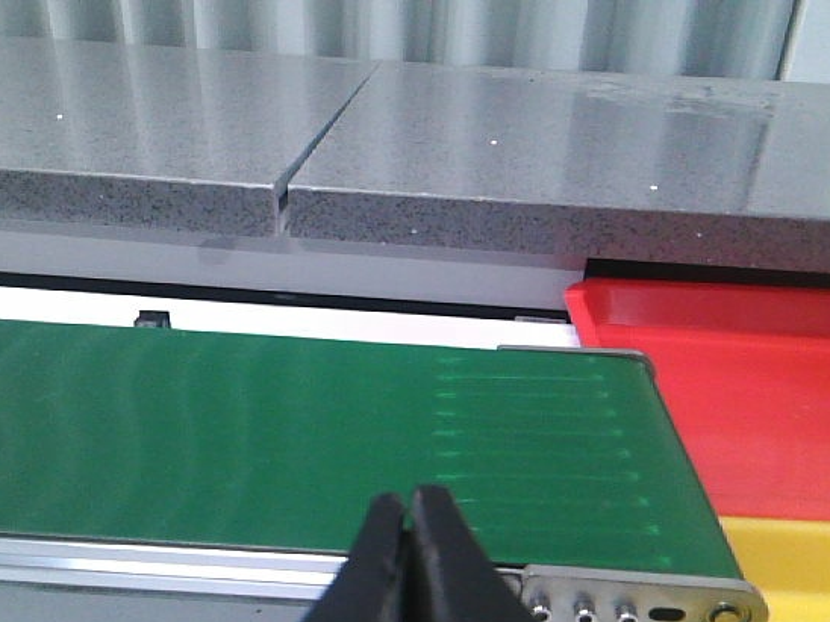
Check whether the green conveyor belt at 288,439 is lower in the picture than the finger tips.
No.
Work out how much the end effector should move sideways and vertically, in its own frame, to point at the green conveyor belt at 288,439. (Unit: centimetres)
5.1 centimeters to the left, then 7.3 centimeters down.
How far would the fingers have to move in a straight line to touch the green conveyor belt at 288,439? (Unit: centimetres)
Approximately 19.7 centimeters.
